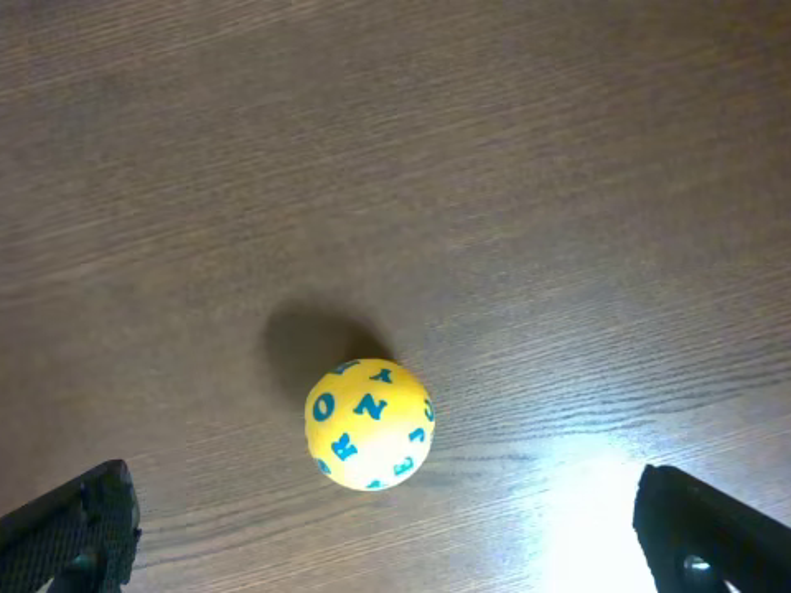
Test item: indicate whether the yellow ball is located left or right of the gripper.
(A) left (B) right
A

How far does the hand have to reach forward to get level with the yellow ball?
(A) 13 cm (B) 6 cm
A

